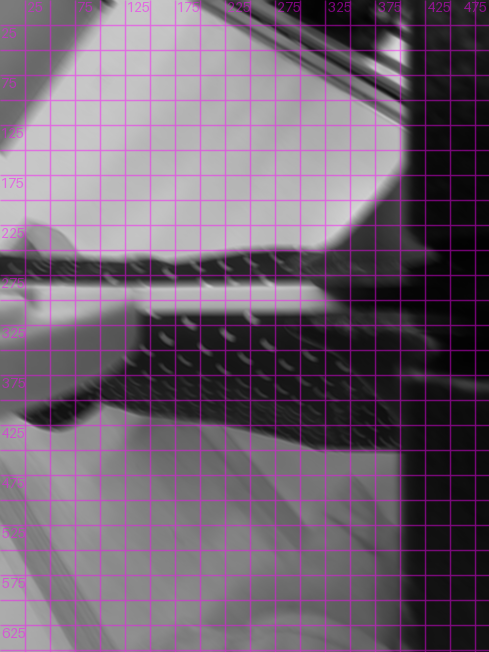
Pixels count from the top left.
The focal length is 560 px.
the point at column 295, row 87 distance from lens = 56 cm.
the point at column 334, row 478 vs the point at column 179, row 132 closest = The point at column 334, row 478.
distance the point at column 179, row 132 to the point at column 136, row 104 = 7 cm.
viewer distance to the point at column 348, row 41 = 54 cm.
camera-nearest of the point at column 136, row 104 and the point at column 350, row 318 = The point at column 350, row 318.
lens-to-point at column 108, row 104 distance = 65 cm.
